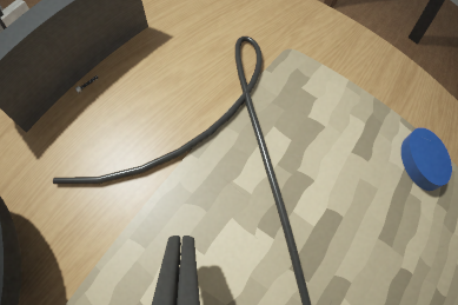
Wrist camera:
[request] sideways offset the cap at (426, 159) vs gripper
In m, please.
[reply] right 0.180 m
[request] State whether the block at (59, 44) appears left or right of the gripper.
[reply] left
[request] What's the approach distance from the fingertips to the cap at (426, 159) in m?
[reply] 0.039 m
[request] From this vantage point, how far off is the block at (59, 44) in m?
[reply] 0.158 m
